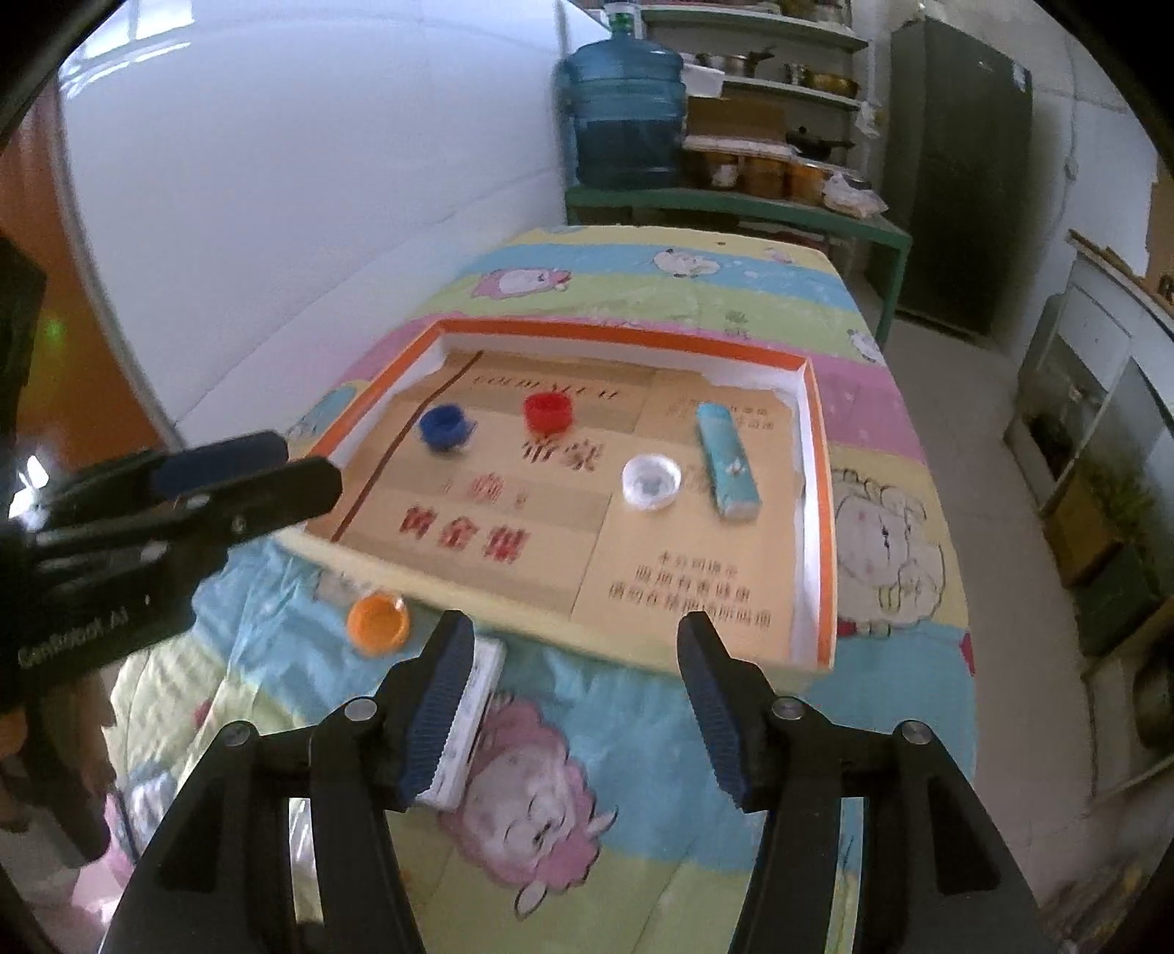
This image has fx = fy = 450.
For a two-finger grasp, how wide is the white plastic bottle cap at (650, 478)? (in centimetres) I'd put it at 3 centimetres.
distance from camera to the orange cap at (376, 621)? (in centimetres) Maybe 20 centimetres.
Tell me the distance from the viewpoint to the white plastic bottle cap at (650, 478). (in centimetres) Looks like 24 centimetres.
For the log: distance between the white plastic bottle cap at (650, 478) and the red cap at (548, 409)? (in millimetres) Around 88 millimetres, point to point.
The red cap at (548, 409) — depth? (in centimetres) 29 centimetres, roughly.
